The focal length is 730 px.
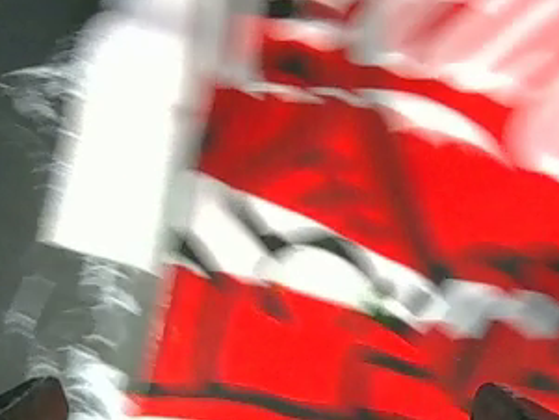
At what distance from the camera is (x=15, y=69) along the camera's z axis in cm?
25.7

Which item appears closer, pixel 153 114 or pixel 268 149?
pixel 268 149

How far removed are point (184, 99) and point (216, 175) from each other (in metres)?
0.032

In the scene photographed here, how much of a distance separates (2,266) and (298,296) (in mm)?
117

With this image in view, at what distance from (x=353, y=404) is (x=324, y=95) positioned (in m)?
0.108

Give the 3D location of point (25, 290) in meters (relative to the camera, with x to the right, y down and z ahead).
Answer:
(-0.098, 0.031, 0.278)

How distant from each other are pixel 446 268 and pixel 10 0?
170 mm

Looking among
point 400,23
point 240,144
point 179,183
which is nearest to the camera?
point 400,23

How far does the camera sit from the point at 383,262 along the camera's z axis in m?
0.238

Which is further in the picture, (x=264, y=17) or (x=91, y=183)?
(x=91, y=183)

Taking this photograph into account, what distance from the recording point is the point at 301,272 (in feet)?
0.795

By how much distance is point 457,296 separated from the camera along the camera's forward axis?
0.777 feet

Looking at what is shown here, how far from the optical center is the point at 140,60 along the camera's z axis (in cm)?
25.2

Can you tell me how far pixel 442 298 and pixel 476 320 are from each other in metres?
0.013

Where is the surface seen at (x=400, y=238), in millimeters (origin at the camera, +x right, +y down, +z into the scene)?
(39, 10, 234)

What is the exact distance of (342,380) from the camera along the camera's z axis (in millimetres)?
251

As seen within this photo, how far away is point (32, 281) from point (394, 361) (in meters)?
0.140

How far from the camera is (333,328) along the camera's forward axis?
247mm

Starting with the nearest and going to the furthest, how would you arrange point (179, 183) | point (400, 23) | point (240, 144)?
1. point (400, 23)
2. point (240, 144)
3. point (179, 183)

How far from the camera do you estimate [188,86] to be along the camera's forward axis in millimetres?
253

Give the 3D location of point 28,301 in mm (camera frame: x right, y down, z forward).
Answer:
(-98, 36, 279)

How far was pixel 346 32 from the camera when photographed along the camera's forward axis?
220mm

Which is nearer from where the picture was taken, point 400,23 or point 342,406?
point 400,23
